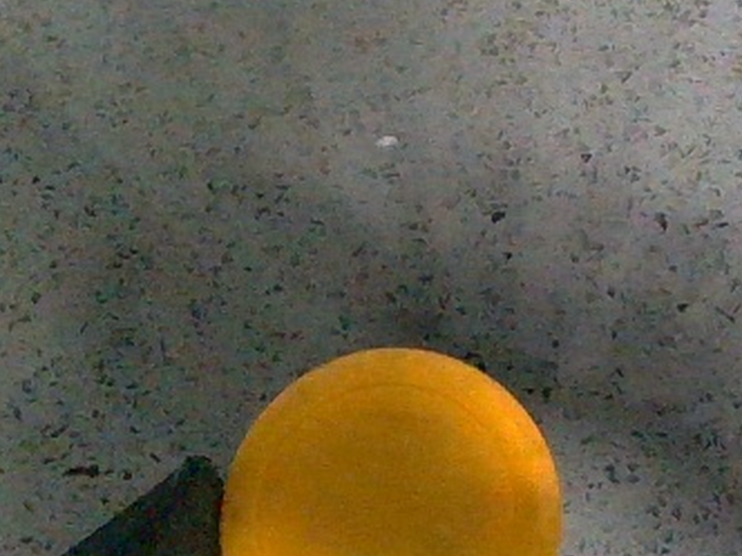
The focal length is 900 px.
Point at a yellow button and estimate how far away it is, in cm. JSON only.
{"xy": [392, 521], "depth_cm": 9.6}
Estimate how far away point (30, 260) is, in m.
0.190
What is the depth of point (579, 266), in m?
0.187
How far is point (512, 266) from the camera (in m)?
0.187
